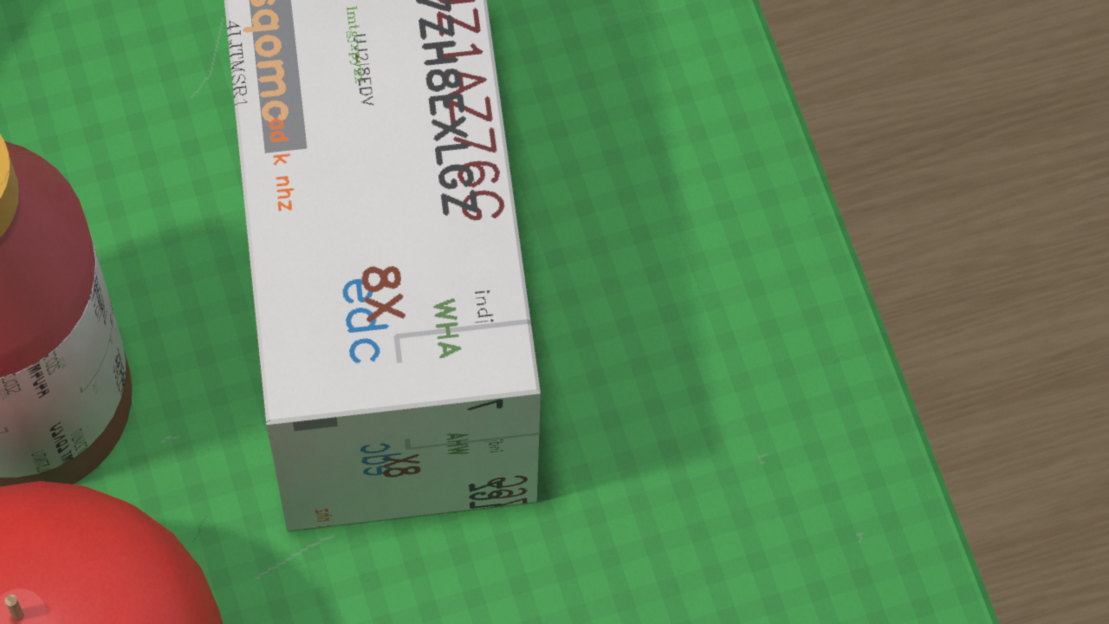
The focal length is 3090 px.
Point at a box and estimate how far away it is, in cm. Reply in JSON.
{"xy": [384, 258], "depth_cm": 67.9}
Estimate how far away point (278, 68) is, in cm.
69.7
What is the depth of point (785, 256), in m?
0.759
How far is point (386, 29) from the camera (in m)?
0.702
